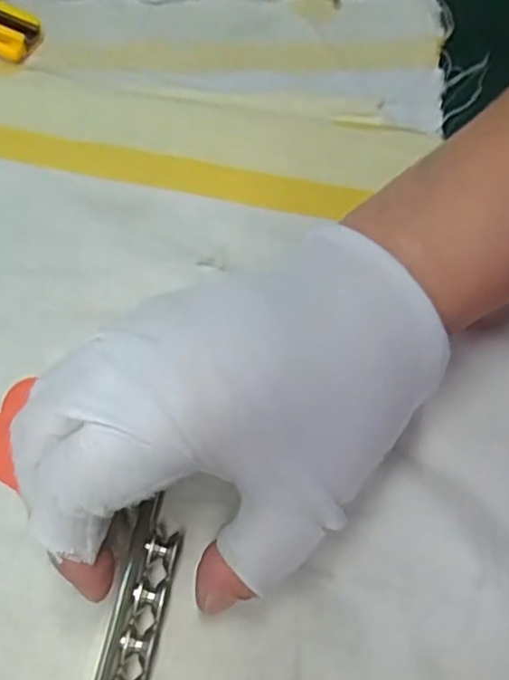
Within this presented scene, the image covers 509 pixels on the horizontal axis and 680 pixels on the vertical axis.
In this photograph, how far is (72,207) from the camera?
0.916ft

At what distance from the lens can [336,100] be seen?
0.317m

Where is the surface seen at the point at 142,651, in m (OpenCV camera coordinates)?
(-0.033, 0.093, 0.187)

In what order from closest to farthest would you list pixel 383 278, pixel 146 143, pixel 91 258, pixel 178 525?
pixel 383 278
pixel 178 525
pixel 91 258
pixel 146 143

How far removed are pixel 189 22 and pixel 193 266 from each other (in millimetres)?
136

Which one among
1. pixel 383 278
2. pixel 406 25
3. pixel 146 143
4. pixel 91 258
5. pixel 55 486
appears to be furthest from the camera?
pixel 406 25

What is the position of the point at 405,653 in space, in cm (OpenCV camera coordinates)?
(4.7, 9.6, 19.8)

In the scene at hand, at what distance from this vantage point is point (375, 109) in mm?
314

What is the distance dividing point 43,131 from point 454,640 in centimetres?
25.4

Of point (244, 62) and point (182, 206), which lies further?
point (244, 62)

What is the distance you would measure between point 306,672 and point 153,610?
0.167ft

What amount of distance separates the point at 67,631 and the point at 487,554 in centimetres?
13.6

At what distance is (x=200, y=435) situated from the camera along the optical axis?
0.169 metres

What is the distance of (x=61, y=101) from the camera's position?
1.007 ft

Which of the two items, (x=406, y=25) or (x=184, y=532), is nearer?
(x=184, y=532)

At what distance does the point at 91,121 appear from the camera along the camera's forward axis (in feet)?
0.994

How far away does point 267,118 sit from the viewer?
0.311m

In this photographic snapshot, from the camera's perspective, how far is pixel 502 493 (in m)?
0.231

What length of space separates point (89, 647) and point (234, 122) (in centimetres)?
22.2

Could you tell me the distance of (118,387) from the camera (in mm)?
174

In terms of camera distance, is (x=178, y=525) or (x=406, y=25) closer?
(x=178, y=525)

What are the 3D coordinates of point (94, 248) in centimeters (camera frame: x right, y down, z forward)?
(-6.3, -3.4, 26.9)

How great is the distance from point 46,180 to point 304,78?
0.398ft
